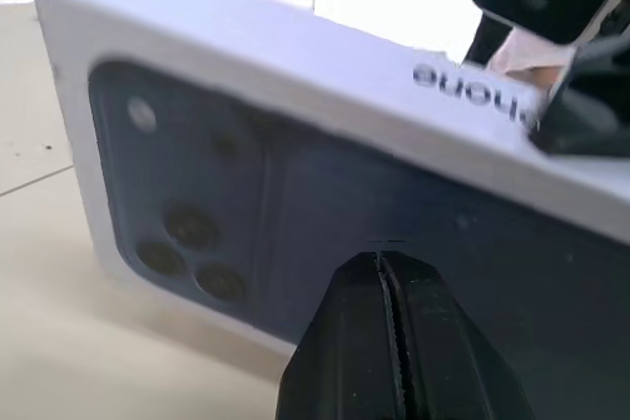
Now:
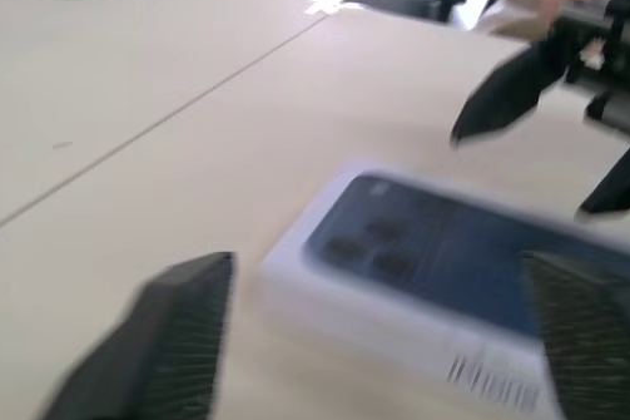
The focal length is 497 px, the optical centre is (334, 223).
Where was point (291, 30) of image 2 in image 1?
hidden
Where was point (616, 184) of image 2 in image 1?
moved
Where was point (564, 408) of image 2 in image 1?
on the gripper
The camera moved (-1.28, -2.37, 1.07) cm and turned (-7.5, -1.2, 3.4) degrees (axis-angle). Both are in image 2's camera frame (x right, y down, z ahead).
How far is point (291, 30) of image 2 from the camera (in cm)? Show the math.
Match in image 1: hidden, so can't triangulate
Depth by eye ≈ 53.0 cm
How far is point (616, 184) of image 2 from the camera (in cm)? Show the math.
Match in image 1: it moved, so can't triangulate
Depth by eye ≈ 17.2 cm
